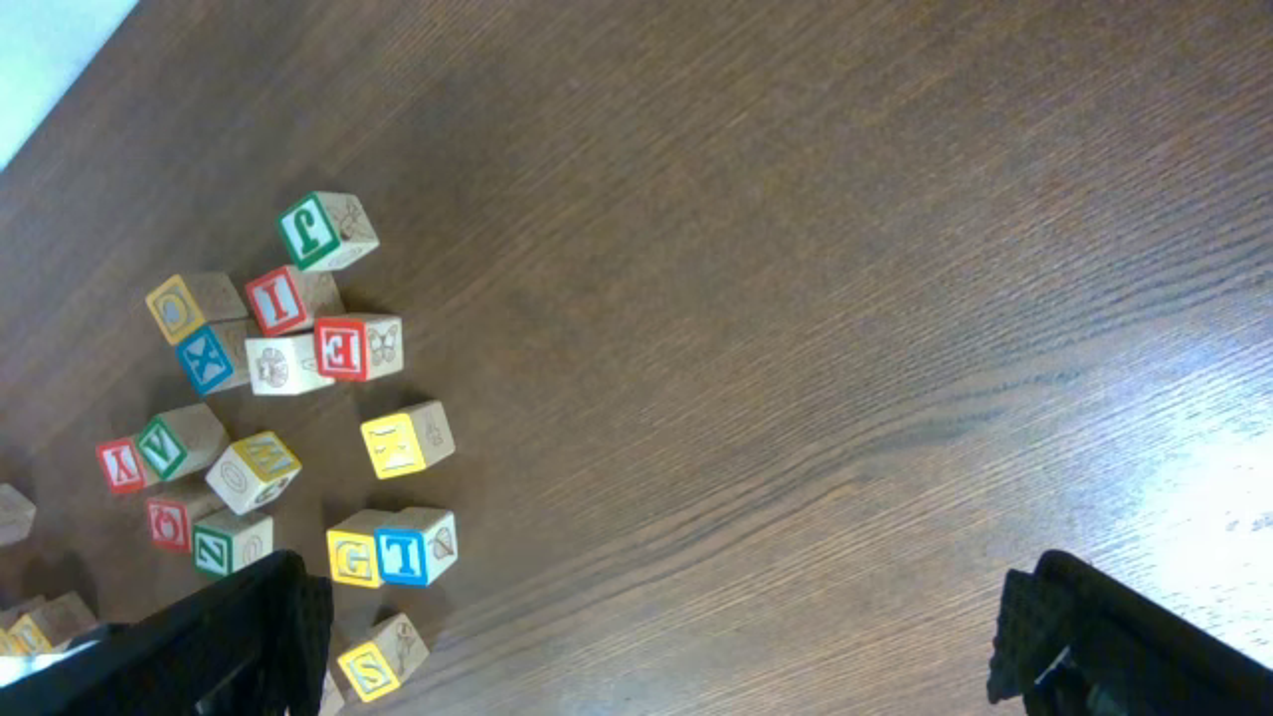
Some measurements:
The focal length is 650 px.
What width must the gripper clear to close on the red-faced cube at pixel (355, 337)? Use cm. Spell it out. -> Four centimetres.
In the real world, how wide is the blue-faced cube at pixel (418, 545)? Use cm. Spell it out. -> Four centimetres.
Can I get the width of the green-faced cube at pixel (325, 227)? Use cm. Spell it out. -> Four centimetres.
